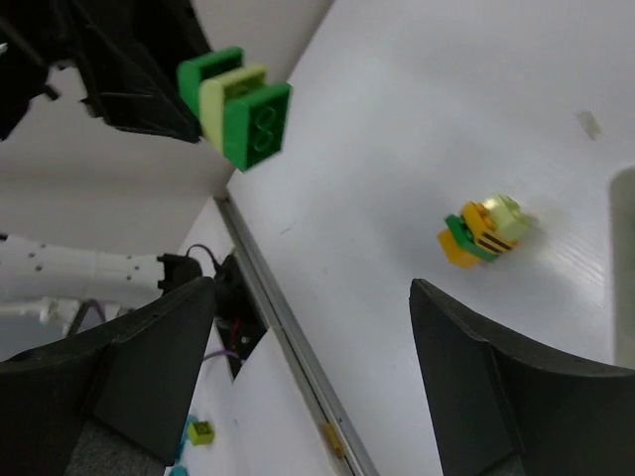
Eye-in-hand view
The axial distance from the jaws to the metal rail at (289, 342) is 16 cm.
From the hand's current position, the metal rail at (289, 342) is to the left.
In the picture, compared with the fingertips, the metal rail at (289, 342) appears lower.
